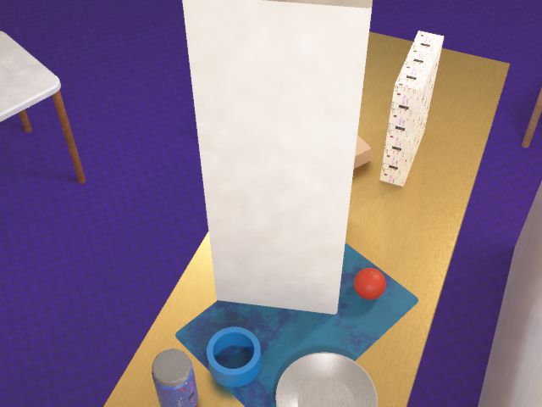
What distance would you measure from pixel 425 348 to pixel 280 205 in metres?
1.172

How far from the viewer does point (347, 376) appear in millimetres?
1314

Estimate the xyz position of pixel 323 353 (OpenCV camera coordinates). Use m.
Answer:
(0.098, 0.278, 1.330)

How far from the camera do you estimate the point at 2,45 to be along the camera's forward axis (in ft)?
8.019

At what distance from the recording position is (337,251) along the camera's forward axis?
1.263 meters

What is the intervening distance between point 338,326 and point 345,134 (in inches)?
19.06

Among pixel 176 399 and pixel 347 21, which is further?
pixel 176 399

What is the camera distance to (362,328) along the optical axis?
1393 mm

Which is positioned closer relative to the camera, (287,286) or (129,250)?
(287,286)

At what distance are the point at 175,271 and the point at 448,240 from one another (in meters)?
1.103

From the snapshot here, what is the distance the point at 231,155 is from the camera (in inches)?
44.17

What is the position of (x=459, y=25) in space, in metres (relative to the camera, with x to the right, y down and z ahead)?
(0.864, -0.818, 3.286)

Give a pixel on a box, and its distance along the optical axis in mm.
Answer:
(410, 107), 1467 mm

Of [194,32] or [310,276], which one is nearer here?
[194,32]

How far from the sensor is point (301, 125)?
1052 millimetres

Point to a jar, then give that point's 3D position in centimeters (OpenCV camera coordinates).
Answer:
(174, 379), at (-15.9, 29.1, 118.6)

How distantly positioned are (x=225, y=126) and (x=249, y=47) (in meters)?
0.153

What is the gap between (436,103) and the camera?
71.97 inches

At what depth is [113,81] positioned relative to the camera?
3.033 meters
